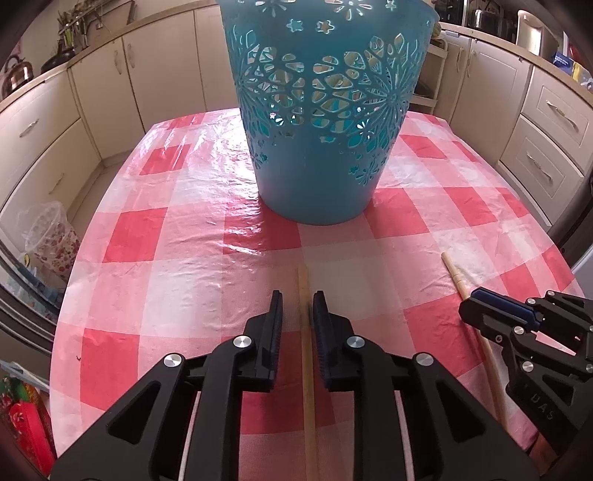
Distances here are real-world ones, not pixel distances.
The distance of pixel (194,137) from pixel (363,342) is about 29.3 cm.
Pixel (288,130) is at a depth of 11.0 cm.
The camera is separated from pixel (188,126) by 27.7 cm.
